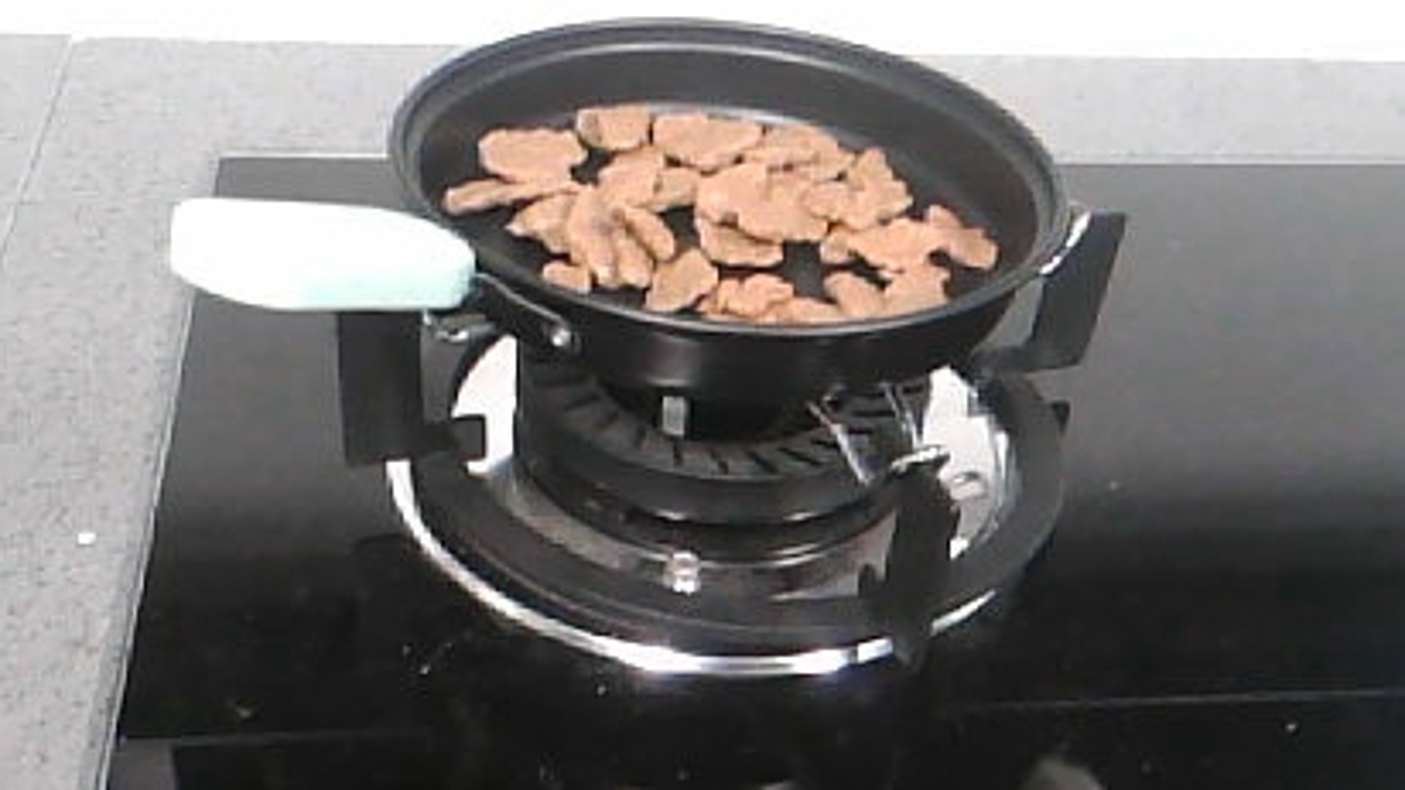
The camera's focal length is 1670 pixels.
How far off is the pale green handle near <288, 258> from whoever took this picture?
I'd say 30 centimeters.
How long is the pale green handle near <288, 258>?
It comes to about 6 centimeters.
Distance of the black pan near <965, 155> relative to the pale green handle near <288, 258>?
Around 22 centimeters, point to point.
